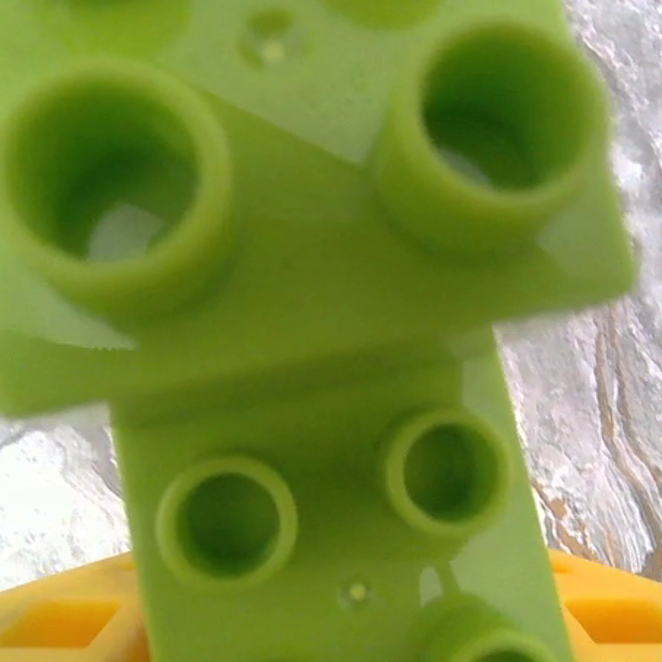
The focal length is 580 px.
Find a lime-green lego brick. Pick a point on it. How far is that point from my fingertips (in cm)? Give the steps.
Where the fingertips would meet: at (344, 567), depth ≈ 9.3 cm
Lime-green lego brick: at (347, 592), depth ≈ 5.0 cm
Ahead = object depth − fingertip depth = 5.0 − 9.3 = -4.3 cm
Right of the fingertips ≈ 0.0 cm
Down from the fingertips ≈ -1.4 cm
Distance = √(ahead² + right² + down²) = √((-4.3)² + 0.0² + (-1.4)²) = 4.5 cm
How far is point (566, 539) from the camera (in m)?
0.15
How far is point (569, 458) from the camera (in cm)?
15.6
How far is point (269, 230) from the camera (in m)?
0.04
